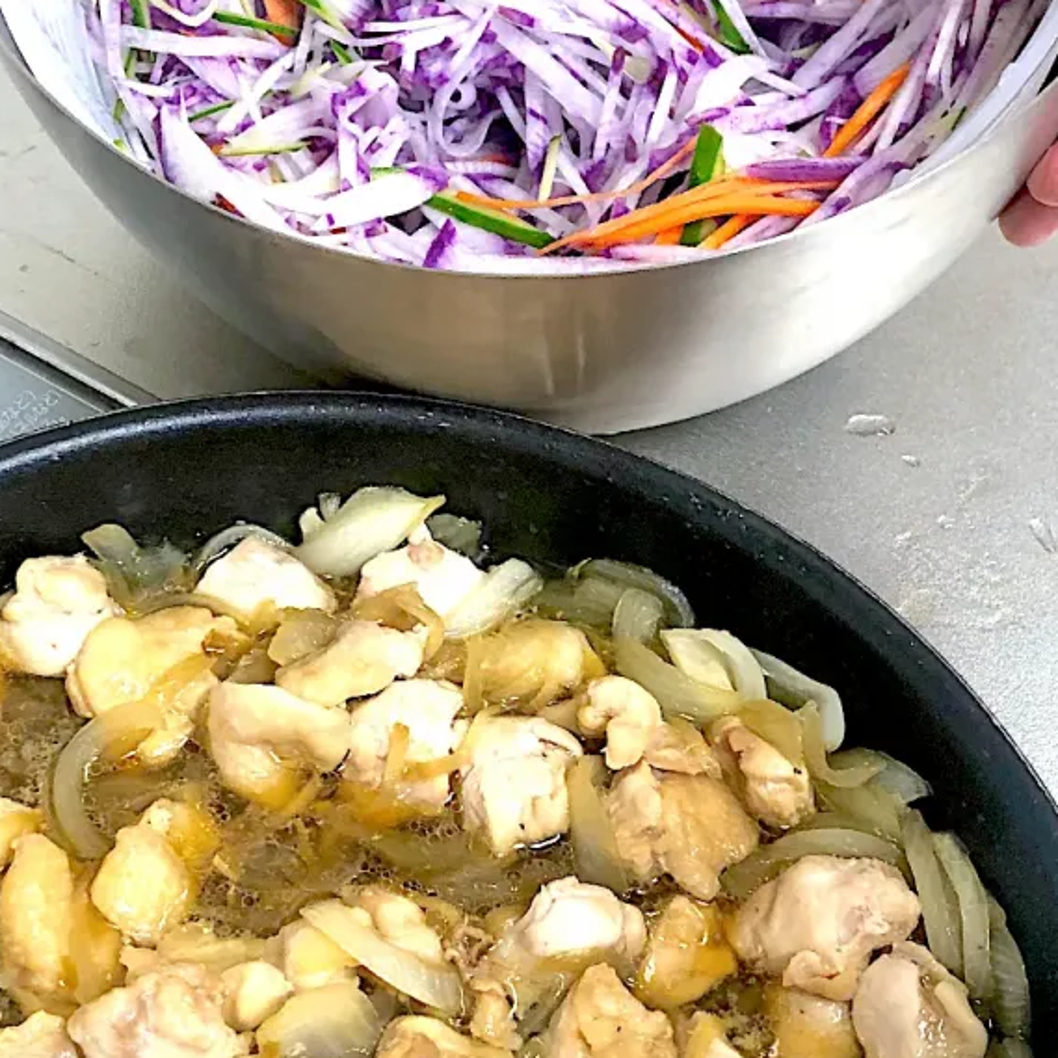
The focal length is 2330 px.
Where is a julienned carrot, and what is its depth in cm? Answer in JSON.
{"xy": [696, 207], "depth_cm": 47.1}
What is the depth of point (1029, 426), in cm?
55.1
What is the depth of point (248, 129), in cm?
50.3
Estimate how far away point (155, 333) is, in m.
0.567
